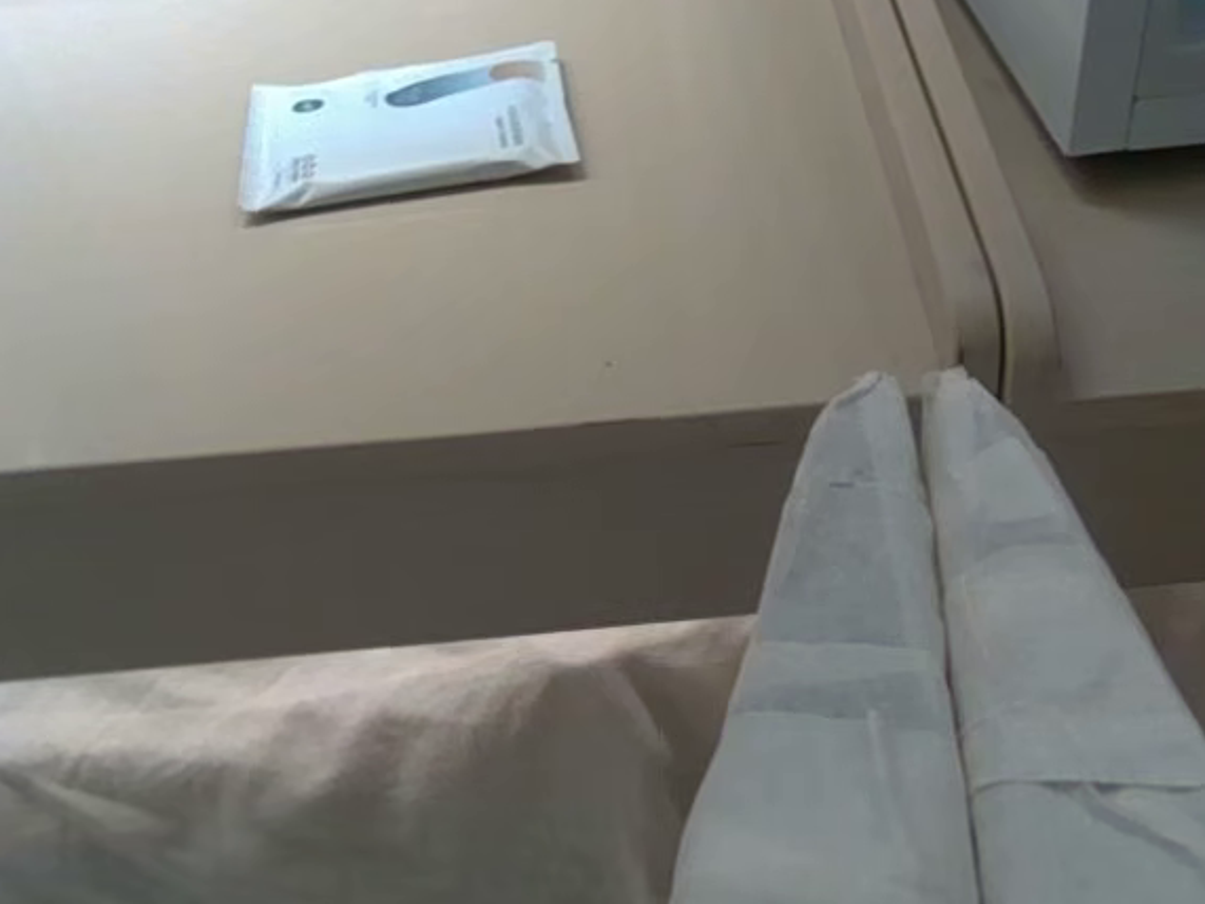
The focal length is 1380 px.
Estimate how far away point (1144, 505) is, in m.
0.463
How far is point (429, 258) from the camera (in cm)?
47.8
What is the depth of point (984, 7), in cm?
56.0
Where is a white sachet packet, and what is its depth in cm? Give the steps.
Pixel: (463, 119)
Endpoints: (246, 153), (565, 104)
Span in pixels = √((565 - 246)² + (153 - 104)²) = 323 px
True span ≈ 12.3 cm
Depth = focal length × true span / span in pixels = 1380 × 12.3 / 323 = 52.6 cm
